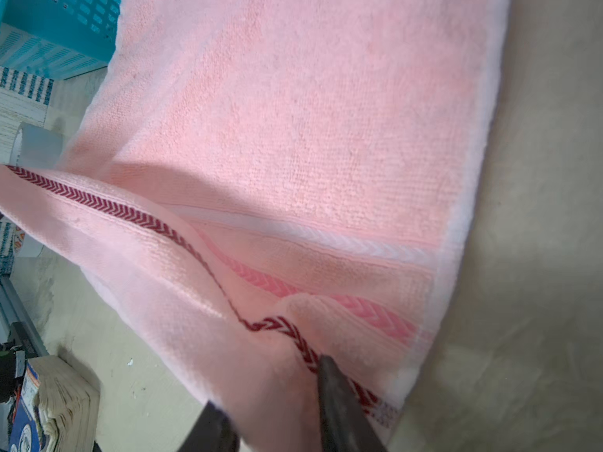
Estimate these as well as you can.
- Report the depth value at pixel x=485, y=110.
- 97 millimetres.
- Can you estimate how far pixel x=467, y=81 is from pixel x=120, y=337?
- 294 millimetres.
- From where this photo was taken, how far away is pixel x=359, y=360?
- 104 millimetres.
- Could you estimate how far pixel x=585, y=399 is from the camera?
- 84 millimetres.
- what's the real distance pixel x=542, y=135 to pixel x=28, y=305
- 618 millimetres.
